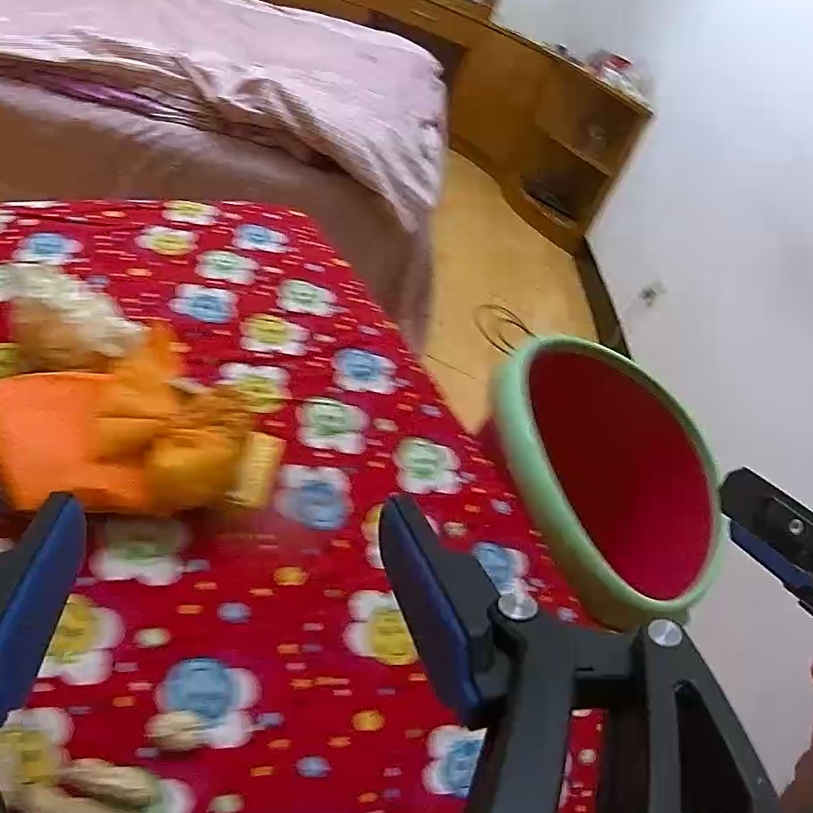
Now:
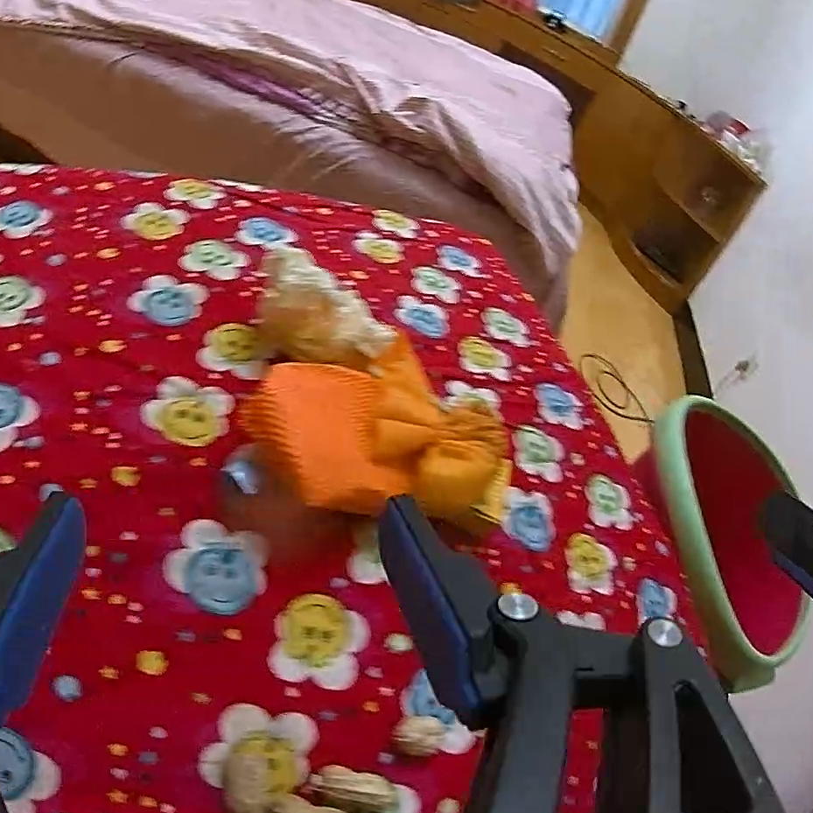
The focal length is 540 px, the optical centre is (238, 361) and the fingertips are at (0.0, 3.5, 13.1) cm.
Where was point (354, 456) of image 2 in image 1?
[74, 457]
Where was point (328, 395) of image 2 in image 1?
[45, 402]
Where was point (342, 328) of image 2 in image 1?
[83, 333]
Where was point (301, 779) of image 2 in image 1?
[56, 770]
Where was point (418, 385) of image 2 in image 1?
[154, 377]
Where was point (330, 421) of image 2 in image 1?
[49, 427]
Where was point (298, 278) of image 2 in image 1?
[34, 292]
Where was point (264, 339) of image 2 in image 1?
[25, 354]
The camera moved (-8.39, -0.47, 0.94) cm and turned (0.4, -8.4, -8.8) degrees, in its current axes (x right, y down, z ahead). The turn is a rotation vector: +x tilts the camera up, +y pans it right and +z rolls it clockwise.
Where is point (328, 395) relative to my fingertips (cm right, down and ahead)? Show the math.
Same point in image 1: (45, 402)
Lens distortion: small
With the camera's turn undone = (45, 402) rotated by (-0.4, 8.4, 8.8) degrees = (126, 381)
Shift in x = 126 − 328 = -202 px
Pixels from centre = 126 − 238 = -112 px
Depth = (focal length × move right − pixels from centre × move ahead) ÷ shift = (540 × (-8.39) − (-112) × 0.94) ÷ (-202) = (-4530.6 − (-105.28)) ÷ (-202) = -4425.32 ÷ (-202) = 21.9 cm
Right of the camera = (x − centre x) × depth ÷ focal length = (328 − 238) × 21.9 ÷ 540 = 3.6 cm
Down from the camera = (y − centre y) × depth ÷ focal length = (395 − 361) × 21.9 ÷ 540 = 1.4 cm
From the fingertips = (right, down, depth) − fingertips = (3.6, 1.4, 21.9) − (0.0, 3.5, 13.1) = (3.6, -2.1, 8.8) cm
Between the fingers? no
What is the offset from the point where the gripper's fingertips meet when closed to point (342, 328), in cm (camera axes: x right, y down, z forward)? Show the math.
Same point in image 1: (83, 333)
Lens distortion: small
With the camera's turn undone = (83, 333) rotated by (-0.4, 8.4, 8.8) degrees = (171, 321)
Shift in x = 171 − 342 = -171 px
Pixels from centre = 171 − 238 = -67 px
Depth = (focal length × move right − pixels from centre × move ahead) ÷ shift = (540 × (-8.39) − (-67) × 0.94) ÷ (-171) = (-4530.6 − (-62.98)) ÷ (-171) = -4467.62 ÷ (-171) = 26.1 cm
Right of the camera = (x − centre x) × depth ÷ focal length = (342 − 238) × 26.1 ÷ 540 = 5.0 cm
Down from the camera = (y − centre y) × depth ÷ focal length = (328 − 361) × 26.1 ÷ 540 = -1.6 cm
From the fingertips = (right, down, depth) − fingertips = (5.0, -1.6, 26.1) − (0.0, 3.5, 13.1) = (5.0, -5.1, 13.0) cm
Between the fingers? no
